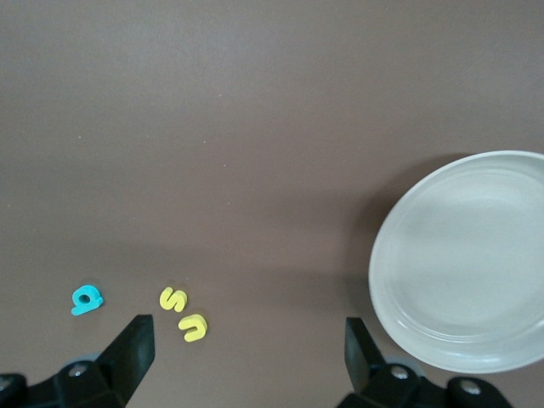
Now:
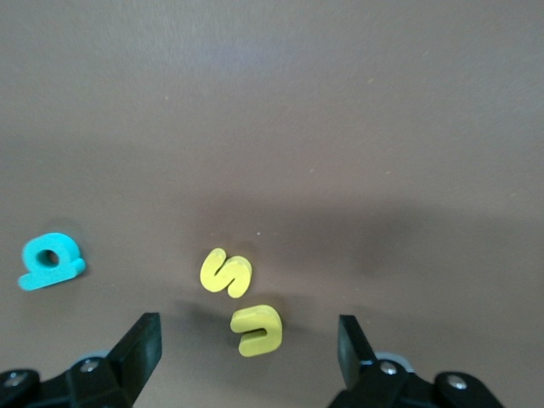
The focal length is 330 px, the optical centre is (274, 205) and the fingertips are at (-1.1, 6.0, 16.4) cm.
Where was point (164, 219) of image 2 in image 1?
[140, 275]
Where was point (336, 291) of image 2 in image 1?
[232, 304]
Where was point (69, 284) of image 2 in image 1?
[95, 311]
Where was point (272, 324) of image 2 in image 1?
[200, 324]
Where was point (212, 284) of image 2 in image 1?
[166, 305]
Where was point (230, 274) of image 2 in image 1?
[175, 300]
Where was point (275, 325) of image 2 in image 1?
[202, 324]
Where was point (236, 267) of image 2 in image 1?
[177, 296]
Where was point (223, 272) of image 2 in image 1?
[171, 299]
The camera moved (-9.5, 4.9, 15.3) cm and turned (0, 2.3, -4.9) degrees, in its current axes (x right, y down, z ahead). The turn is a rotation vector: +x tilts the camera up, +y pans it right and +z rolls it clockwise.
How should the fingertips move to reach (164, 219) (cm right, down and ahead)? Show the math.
Match in image 1: (140, 275)
Lens distortion: small
Corrected for the turn = (140, 275) rotated by (0, -2.3, 4.9) degrees = (119, 264)
Disparity in x = 119 − 164 = -45 px
Pixels from centre = 119 − 274 = -155 px
Depth = (focal length × move right − pixels from centre × move ahead) ÷ disparity = (330 × (-9.5) − (-155) × 15.3) ÷ (-45) = (-3135 − (-2371.5)) ÷ (-45) = -763.5 ÷ (-45) = 17.0 cm
Right of the camera = (x − centre x) × depth ÷ focal length = (164 − 274) × 17.0 ÷ 330 = -5.7 cm
Down from the camera = (y − centre y) × depth ÷ focal length = (219 − 205) × 17.0 ÷ 330 = 0.7 cm
From the fingertips = (right, down, depth) − fingertips = (-5.7, 0.7, 17.0) − (-1.1, 6.0, 16.4) = (-4.6, -5.3, 0.6) cm
Between the fingers? no
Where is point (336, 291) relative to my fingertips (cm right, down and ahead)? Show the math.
Match in image 1: (232, 304)
Lens distortion: small
Corrected for the turn = (232, 304) rotated by (0, -2.3, 4.9) degrees = (210, 300)
Disparity in x = 210 − 336 = -126 px
Pixels from centre = 210 − 274 = -64 px
Depth = (focal length × move right − pixels from centre × move ahead) ÷ disparity = (330 × (-9.5) − (-64) × 15.3) ÷ (-126) = (-3135 − (-979.2)) ÷ (-126) = -2155.8 ÷ (-126) = 17.1 cm
Right of the camera = (x − centre x) × depth ÷ focal length = (336 − 274) × 17.1 ÷ 330 = 3.2 cm
Down from the camera = (y − centre y) × depth ÷ focal length = (291 − 205) × 17.1 ÷ 330 = 4.5 cm
From the fingertips = (right, down, depth) − fingertips = (3.2, 4.5, 17.1) − (-1.1, 6.0, 16.4) = (4.3, -1.5, 0.7) cm
Between the fingers? maybe
